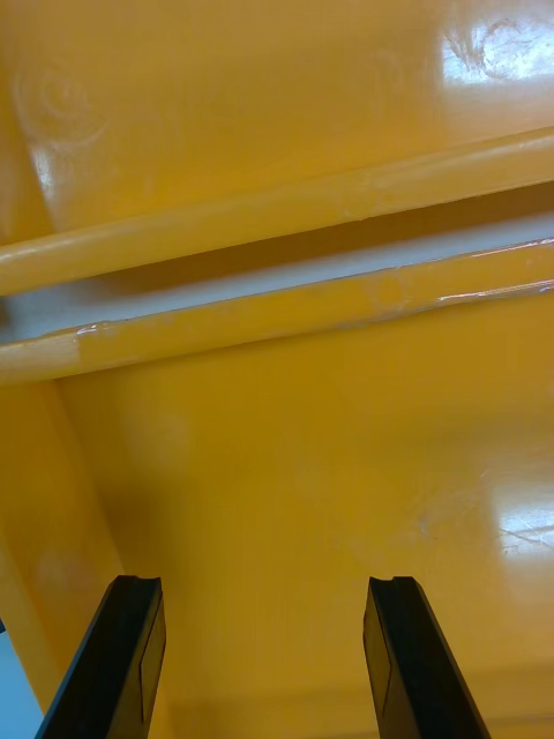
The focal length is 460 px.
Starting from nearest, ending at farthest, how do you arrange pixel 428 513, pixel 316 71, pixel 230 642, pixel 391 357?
pixel 316 71
pixel 391 357
pixel 428 513
pixel 230 642

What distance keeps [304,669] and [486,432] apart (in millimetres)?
181

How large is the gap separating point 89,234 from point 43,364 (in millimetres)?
47

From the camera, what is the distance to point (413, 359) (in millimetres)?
217

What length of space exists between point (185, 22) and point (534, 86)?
144mm

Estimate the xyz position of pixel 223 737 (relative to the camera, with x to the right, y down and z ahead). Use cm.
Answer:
(-2.9, 24.0, 29.3)

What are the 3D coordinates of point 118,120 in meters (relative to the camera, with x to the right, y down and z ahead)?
(-0.063, -0.106, 0.192)

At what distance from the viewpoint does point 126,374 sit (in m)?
0.225

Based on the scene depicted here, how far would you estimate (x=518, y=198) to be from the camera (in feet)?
0.640

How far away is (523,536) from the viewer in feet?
0.793

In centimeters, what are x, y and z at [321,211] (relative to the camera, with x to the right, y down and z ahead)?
(1.6, -4.8, 13.8)

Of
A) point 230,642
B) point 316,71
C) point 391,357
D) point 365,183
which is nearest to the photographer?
point 365,183

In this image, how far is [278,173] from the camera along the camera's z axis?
7.69 inches

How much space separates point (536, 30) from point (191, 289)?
0.174 metres

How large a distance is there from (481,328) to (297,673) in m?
0.231

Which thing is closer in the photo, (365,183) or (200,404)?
(365,183)

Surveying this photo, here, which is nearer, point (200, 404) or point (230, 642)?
point (200, 404)

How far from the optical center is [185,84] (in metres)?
0.187

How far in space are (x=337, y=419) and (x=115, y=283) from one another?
125 mm

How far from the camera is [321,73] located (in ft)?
0.604

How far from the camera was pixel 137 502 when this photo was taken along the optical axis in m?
0.246

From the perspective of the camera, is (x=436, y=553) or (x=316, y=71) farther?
(x=436, y=553)

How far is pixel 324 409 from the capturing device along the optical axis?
22.6 cm
